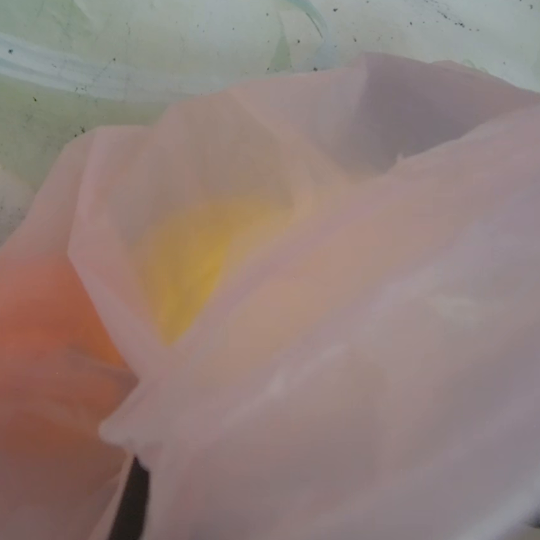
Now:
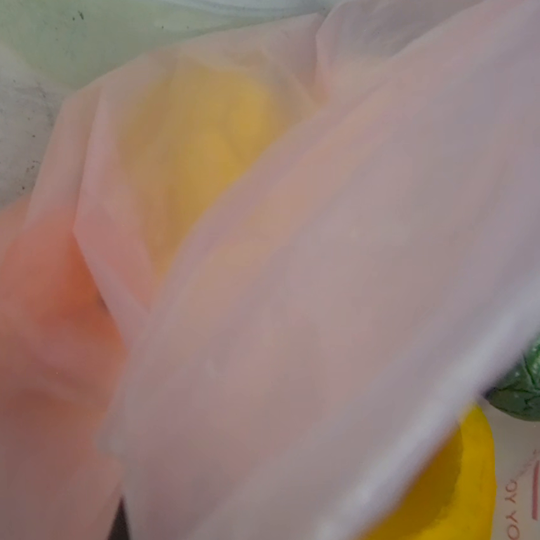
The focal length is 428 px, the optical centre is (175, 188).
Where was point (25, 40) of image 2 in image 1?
[29, 165]
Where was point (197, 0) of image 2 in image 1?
[196, 96]
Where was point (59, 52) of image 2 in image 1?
[62, 173]
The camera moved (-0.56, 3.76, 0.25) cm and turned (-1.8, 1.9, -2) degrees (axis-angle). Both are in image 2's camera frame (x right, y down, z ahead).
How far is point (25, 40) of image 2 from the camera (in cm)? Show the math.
In image 1: (29, 165)
Lens distortion: small, but non-square pixels can throw off triangulation
Depth by eye: about 16.5 cm
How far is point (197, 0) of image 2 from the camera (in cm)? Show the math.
In image 1: (196, 96)
Lens distortion: small, but non-square pixels can throw off triangulation
Depth by eye: about 21.2 cm
